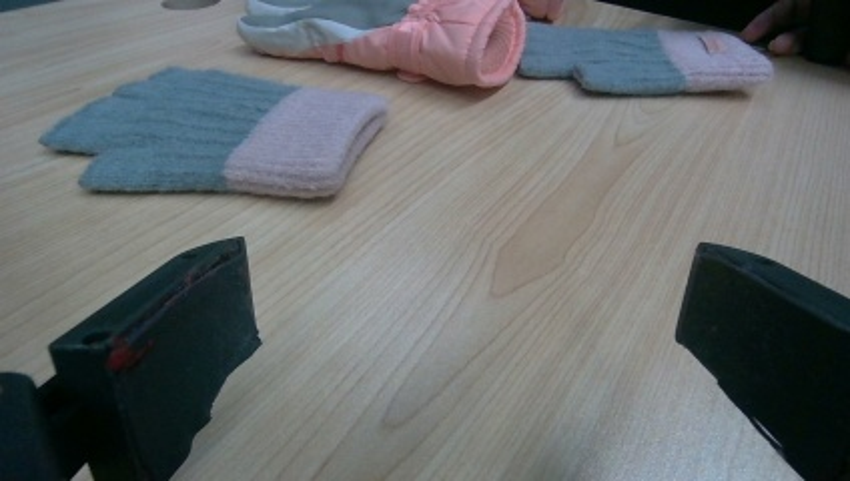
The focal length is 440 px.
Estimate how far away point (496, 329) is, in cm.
14.5
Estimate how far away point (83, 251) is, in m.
0.166
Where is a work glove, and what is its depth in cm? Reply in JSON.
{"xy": [624, 63], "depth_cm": 28.4}
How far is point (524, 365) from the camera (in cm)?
13.6
